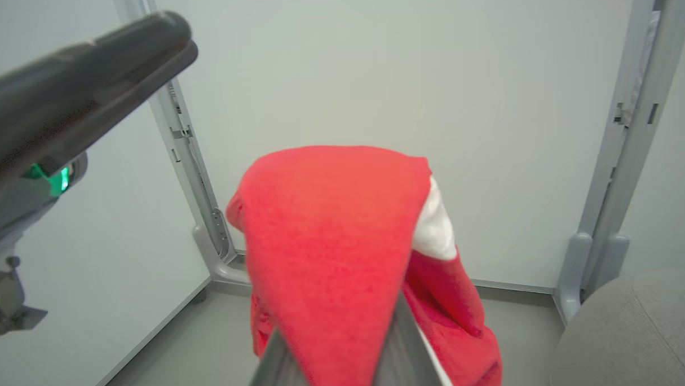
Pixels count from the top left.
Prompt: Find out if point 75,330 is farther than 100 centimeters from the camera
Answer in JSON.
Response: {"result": false}

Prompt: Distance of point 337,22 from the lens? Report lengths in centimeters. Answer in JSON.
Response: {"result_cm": 54.8}

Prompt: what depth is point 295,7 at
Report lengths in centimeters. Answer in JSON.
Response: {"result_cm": 55.5}

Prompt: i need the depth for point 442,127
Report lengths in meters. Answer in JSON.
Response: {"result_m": 0.581}

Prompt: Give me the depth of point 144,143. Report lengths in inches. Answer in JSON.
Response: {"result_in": 24.3}

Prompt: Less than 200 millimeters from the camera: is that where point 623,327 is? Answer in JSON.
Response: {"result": false}

